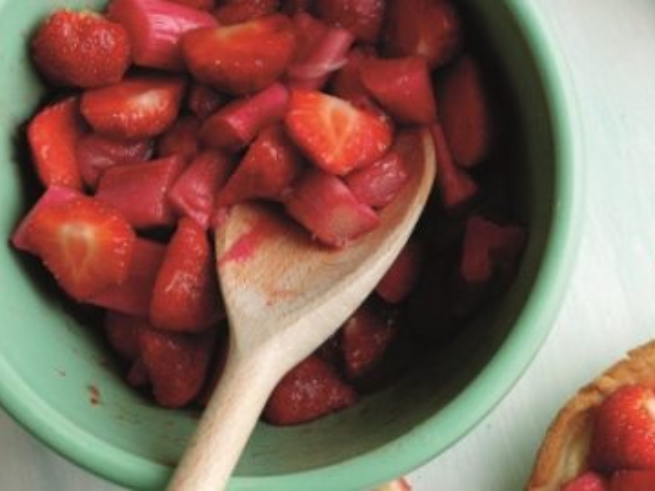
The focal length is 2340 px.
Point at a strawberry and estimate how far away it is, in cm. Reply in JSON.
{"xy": [241, 53], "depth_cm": 70.4}
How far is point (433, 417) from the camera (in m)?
0.681
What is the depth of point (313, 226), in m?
0.694
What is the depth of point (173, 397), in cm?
70.7
